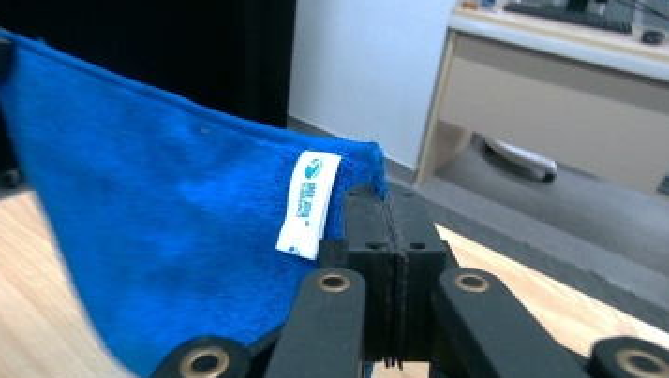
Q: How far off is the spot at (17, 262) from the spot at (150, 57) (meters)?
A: 1.00 metres
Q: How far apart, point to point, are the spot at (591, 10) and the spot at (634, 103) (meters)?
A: 0.42 metres
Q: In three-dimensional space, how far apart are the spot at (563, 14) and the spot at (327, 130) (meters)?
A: 1.08 metres
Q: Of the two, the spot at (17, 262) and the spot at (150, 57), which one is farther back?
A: the spot at (150, 57)
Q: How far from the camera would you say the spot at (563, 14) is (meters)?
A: 1.41 metres
